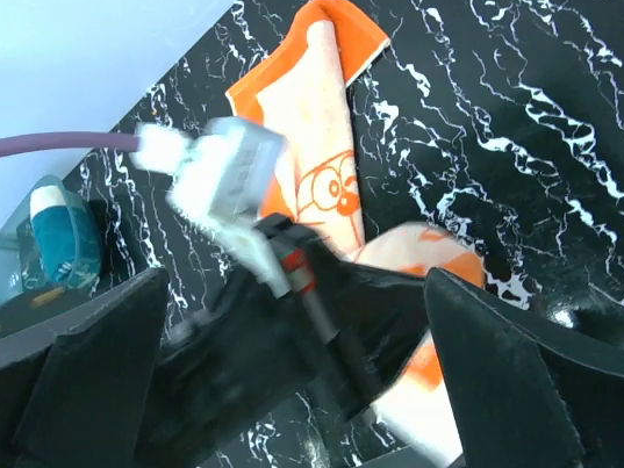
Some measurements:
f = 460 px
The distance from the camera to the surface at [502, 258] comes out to 465 millimetres.
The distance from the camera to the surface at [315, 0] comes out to 613 millimetres.
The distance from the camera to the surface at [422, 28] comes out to 553 millimetres.
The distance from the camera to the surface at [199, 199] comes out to 172 millimetres.
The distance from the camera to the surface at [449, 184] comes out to 506 millimetres.
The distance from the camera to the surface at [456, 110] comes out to 514 millimetres.
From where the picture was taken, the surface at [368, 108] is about 575 millimetres away.
